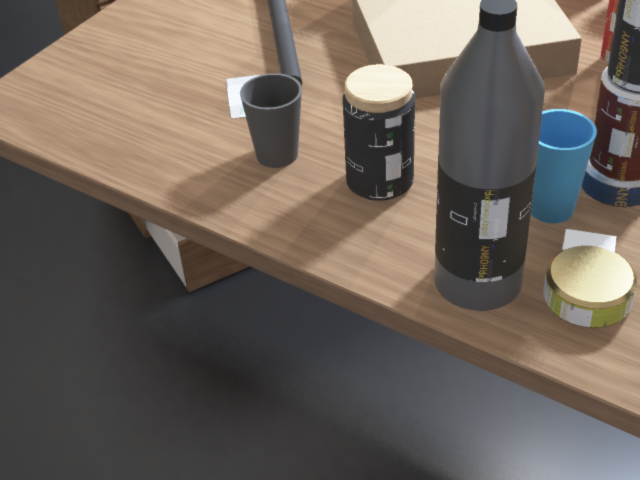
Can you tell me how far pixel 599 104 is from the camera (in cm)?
104.9

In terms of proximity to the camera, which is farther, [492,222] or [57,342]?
[57,342]

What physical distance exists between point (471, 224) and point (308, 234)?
0.734 ft

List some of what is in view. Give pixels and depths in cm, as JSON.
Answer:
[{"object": "jar", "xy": [379, 132], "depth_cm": 106.1}]

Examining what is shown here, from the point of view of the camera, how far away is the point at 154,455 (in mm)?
1928

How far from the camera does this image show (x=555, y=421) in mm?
1938

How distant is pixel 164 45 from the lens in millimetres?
1389

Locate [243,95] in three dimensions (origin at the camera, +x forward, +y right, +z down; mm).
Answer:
(1145, -85, -161)

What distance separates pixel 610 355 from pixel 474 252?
158 millimetres

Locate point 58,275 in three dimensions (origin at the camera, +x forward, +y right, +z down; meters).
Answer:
(2.298, -0.583, 0.079)

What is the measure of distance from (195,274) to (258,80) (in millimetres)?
1089

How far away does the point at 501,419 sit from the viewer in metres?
1.948

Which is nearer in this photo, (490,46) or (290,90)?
(490,46)

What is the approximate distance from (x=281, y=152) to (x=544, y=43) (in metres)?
0.355

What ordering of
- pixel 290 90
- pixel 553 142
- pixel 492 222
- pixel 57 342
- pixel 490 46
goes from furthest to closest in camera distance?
pixel 57 342 > pixel 290 90 > pixel 553 142 > pixel 492 222 > pixel 490 46

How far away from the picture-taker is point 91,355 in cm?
211.9

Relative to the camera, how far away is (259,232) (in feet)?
3.622

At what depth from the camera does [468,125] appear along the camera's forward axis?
33.89 inches
